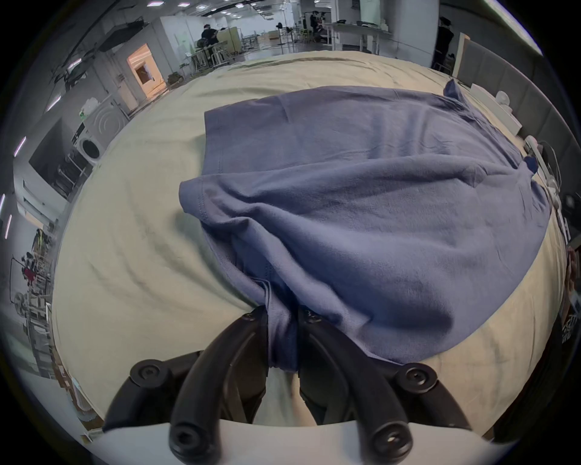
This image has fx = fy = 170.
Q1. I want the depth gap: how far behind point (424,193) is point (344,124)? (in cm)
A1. approx. 4.4 cm

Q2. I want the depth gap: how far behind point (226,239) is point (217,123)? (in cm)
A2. approx. 4.4 cm

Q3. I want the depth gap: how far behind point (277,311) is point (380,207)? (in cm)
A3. approx. 2.4 cm

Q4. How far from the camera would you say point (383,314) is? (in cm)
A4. approx. 8.9 cm

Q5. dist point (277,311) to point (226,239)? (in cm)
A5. approx. 6.3 cm

